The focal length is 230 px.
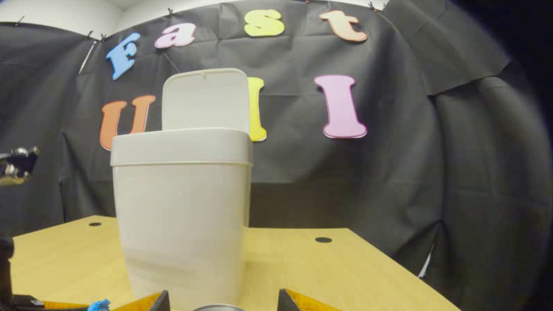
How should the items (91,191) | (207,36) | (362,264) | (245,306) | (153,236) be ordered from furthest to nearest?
(207,36) → (91,191) → (362,264) → (245,306) → (153,236)

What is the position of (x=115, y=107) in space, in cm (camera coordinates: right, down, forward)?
(-73.7, -30.8, 83.5)

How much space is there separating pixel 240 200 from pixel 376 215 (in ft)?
2.214

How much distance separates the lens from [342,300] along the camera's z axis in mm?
306

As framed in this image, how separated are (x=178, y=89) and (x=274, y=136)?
1.383 feet

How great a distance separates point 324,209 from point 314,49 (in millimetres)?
750

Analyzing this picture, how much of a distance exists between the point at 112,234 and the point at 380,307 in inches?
30.80

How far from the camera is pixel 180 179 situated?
251 millimetres

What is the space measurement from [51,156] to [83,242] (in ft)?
2.232

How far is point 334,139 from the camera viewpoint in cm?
78.4

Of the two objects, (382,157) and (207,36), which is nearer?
(382,157)

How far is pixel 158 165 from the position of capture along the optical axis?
248 mm

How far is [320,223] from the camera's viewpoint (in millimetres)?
766

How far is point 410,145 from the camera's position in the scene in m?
0.774

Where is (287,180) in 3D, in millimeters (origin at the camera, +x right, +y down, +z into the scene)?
(41, 97, 773)

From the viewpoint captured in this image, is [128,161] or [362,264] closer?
[128,161]

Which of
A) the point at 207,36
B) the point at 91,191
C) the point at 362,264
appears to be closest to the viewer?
the point at 362,264

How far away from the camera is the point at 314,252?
543 millimetres

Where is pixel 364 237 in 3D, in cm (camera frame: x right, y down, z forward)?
(35.7, 33.1, 75.3)

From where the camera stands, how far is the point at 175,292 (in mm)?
241

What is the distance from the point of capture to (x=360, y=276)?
395 millimetres

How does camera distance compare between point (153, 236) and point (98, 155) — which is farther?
point (98, 155)

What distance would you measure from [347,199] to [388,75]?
0.628 metres
